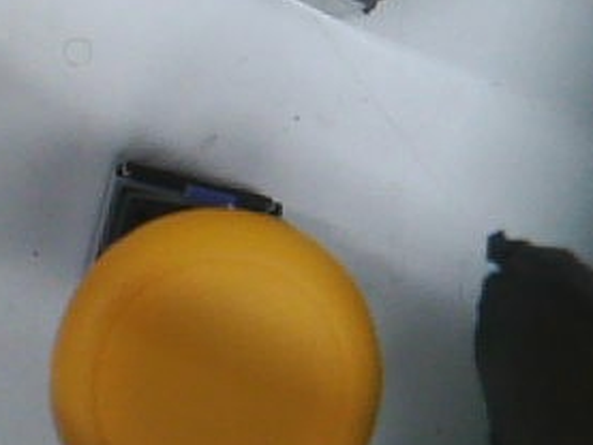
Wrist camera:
Tell me the distance from the camera to the surface at x=392, y=428. Round it. Answer in a sentence. -> The depth at the surface at x=392, y=428 is 0.21m.
Tell me the distance from the camera to the surface at x=435, y=125. Round it. Answer in a sentence. -> The depth at the surface at x=435, y=125 is 0.21m.
Tell me the distance from the camera to the surface at x=317, y=133. Round it. Answer in a sentence. -> The depth at the surface at x=317, y=133 is 0.20m.
